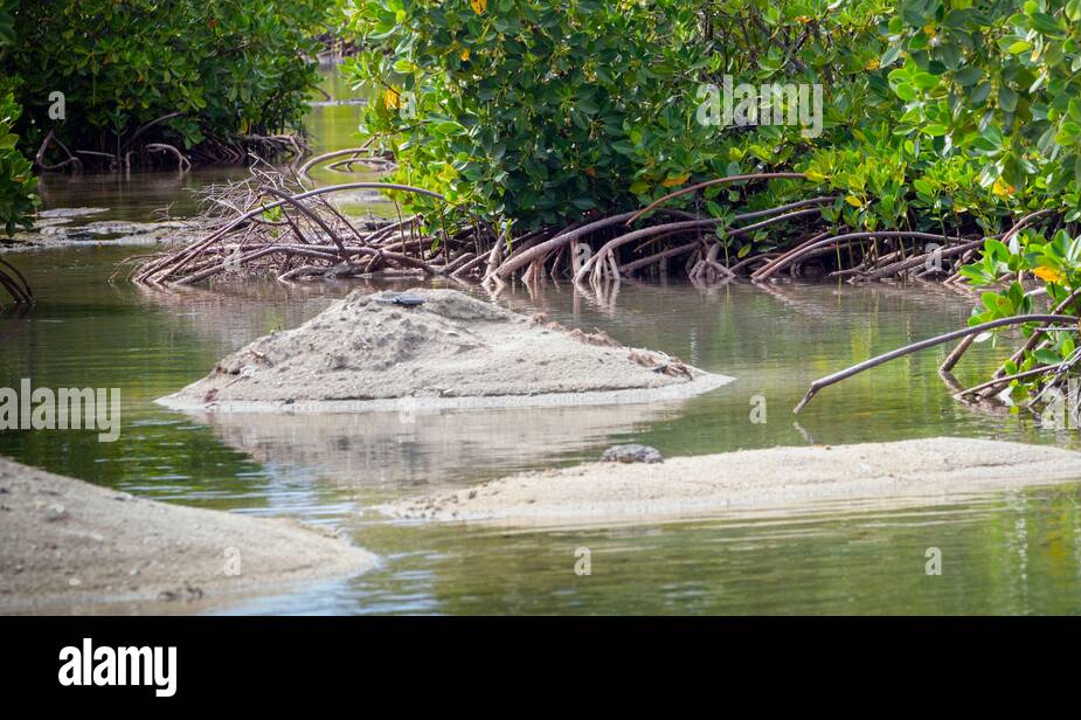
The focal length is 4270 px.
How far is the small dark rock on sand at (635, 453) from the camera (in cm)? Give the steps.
Opposite edges: (600, 455), (663, 455)
Actual span: about 25.1 cm
Span in pixels = 663 - 600 = 63 px
Depth = focal length * actual span / span in pixels = 4270 * 25.1 / 63 = 1701.2 cm
